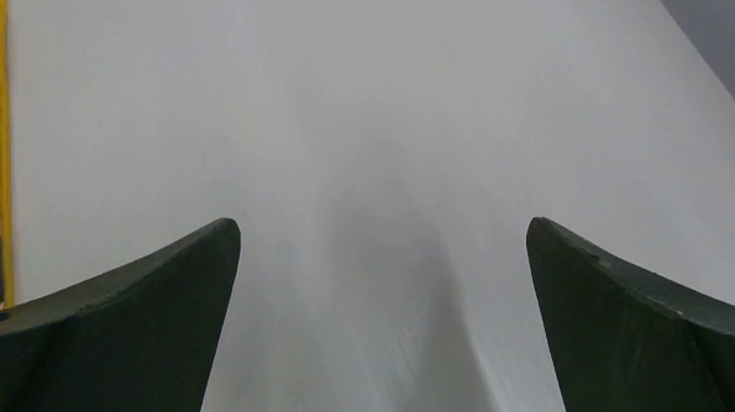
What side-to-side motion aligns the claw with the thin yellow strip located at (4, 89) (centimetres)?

left by 17.2 centimetres

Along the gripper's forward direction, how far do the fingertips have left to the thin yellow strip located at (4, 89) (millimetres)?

roughly 85 millimetres

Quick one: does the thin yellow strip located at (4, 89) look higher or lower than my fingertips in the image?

higher

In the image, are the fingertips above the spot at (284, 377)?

yes

